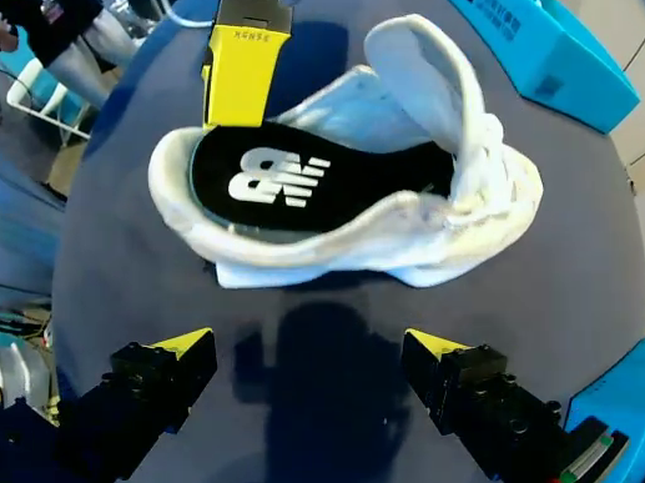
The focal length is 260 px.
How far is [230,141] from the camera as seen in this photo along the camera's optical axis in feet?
0.40

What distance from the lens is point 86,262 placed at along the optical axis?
0.683 feet

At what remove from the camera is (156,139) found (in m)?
0.24

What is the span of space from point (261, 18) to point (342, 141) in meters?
0.10

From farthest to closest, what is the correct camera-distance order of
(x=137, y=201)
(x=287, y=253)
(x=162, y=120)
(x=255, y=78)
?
(x=162, y=120) > (x=137, y=201) > (x=287, y=253) > (x=255, y=78)

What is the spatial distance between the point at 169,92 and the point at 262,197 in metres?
0.27

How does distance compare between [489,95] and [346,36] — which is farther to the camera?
[346,36]

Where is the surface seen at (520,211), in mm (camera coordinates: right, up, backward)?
(146, 21, -152)

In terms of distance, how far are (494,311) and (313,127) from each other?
8.25 inches

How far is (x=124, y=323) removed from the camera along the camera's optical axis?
193 millimetres

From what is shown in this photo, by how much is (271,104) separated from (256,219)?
0.572ft

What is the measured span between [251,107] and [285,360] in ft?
0.57

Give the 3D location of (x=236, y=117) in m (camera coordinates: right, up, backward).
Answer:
(-0.035, 0.051, -0.096)

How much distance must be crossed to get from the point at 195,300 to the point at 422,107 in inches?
8.47

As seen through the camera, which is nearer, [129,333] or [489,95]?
[129,333]

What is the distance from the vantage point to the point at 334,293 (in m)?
0.20

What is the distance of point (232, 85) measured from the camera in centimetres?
8.6

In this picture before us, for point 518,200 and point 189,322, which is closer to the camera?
point 518,200

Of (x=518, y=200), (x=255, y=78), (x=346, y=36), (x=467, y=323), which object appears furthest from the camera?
(x=346, y=36)

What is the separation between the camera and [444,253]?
0.15 meters

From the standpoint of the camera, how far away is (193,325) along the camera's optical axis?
0.638 ft

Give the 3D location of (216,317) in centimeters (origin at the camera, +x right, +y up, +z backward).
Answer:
(-8.6, -6.3, -19.6)

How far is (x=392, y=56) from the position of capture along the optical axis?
90mm
